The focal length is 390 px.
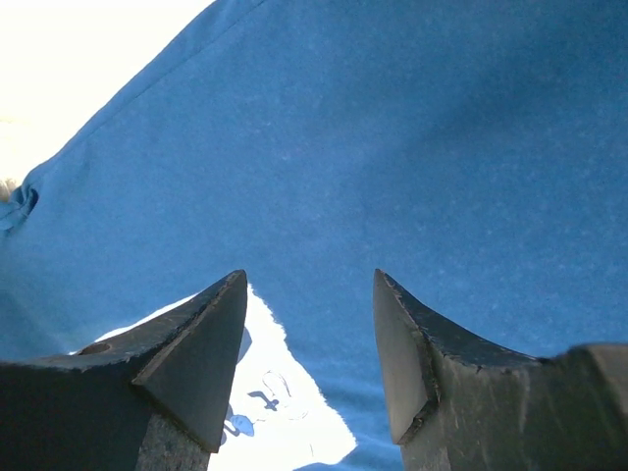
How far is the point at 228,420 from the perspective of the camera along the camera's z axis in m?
0.317

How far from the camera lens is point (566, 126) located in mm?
187

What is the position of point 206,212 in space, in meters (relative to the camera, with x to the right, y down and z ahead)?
(-0.073, -0.013, 0.245)

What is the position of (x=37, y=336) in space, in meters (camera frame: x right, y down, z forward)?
(-0.241, 0.087, 0.323)

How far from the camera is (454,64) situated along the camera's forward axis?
7.35 inches

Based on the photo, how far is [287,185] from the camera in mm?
228

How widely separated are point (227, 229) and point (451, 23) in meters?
0.169

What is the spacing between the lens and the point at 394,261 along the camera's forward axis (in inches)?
9.19

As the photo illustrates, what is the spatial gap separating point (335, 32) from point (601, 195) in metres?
0.159

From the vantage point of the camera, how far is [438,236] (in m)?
0.222

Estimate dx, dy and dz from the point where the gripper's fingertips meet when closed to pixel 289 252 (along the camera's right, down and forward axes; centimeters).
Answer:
(-1.5, -0.6, 9.6)

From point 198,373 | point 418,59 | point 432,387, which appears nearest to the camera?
point 432,387

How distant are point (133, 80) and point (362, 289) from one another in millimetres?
184

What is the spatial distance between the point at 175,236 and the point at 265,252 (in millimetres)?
63

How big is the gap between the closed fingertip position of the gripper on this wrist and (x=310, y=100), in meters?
0.107

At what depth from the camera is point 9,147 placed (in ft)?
0.846

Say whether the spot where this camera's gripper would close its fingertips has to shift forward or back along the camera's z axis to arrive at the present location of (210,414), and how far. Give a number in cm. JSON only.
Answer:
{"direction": "back", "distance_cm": 4.6}

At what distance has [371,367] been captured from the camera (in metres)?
0.267

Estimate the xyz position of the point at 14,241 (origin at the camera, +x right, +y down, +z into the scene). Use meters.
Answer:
(-0.232, 0.006, 0.287)

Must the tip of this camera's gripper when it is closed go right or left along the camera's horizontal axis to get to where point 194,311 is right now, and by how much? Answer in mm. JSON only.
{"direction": "left", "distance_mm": 28}

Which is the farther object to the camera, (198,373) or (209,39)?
(209,39)

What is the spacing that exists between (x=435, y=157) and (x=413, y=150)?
0.012 m

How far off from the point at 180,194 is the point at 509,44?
200 mm

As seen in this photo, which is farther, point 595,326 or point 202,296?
point 595,326

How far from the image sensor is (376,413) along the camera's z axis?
0.281 meters

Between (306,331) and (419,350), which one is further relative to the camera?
(306,331)

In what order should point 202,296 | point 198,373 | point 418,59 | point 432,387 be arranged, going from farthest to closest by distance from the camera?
point 418,59
point 202,296
point 198,373
point 432,387
